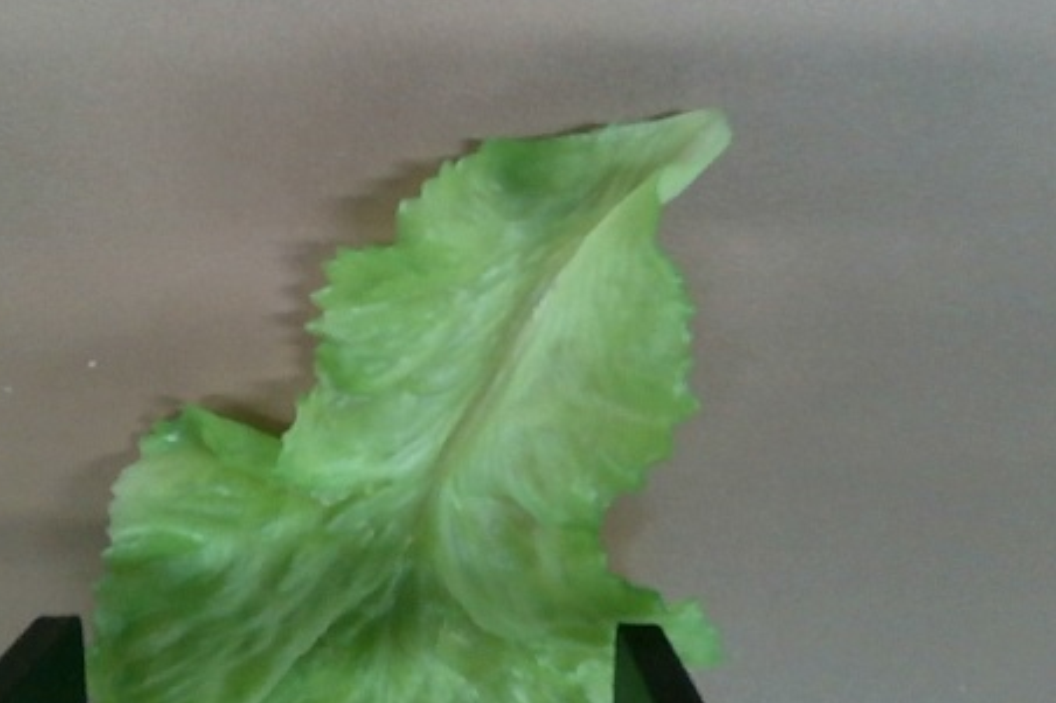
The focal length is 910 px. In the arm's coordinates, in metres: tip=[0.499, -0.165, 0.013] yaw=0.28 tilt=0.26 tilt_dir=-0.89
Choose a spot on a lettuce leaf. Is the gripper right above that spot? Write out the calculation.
Lettuce leaf: pixel (356, 613)
Spot straight below the gripper: (356, 621)
Offset right in the picture ≈ 0.001 m
Offset up in the picture ≈ 0.002 m
Picture right, in the arm's axes = (cos(yaw), sin(yaw)) = (cos(0.28), sin(0.28)) = (0.961, 0.276)
Picture up, in the arm's axes = (-sin(yaw), cos(yaw)) = (-0.276, 0.961)
Move = offset right * picture right + offset up * picture up = 0.001 * (0.961, 0.276) + 0.002 * (-0.276, 0.961) = (0.000, 0.002) m
New position = tip + move = (0.499, -0.165) + (0.000, 0.002) = (0.499, -0.163) m
Length of the move = sqrt(0.000^2 + 0.002^2) = 0.002 m
Lined up (within 0.02 m)? 0.002 < 0.02, so yes
